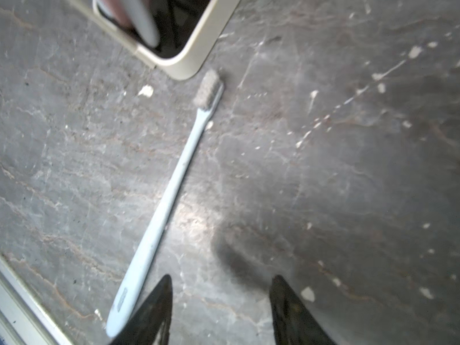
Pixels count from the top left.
Query: Question for the scene: gripper goes 30 millimeters ahead in its facing direction — is the light blue toothbrush @ <165, 203> still beyond it? Answer yes or no.
Result: Yes
Query: What's the depth of the toothbrush holder @ <198, 51> in this frame? Measure in mm.
Result: Maybe 117 millimeters.
Query: what's the side-to-side gap from the fingers to the light blue toothbrush @ <165, 203>
Measure in mm.
Result: 42 millimeters to the left, more or less.
Query: Before approaching the toothbrush holder @ <198, 51>, how far must I move horizontally and vertically to be lined up? Measure in mm.
Result: Approximately 17 millimeters to the left and 97 millimeters up.
Query: Work out whether, in its camera frame, the gripper shifts up or down to point straight at the light blue toothbrush @ <165, 203>.
Result: It has to go up to point at the light blue toothbrush @ <165, 203>.
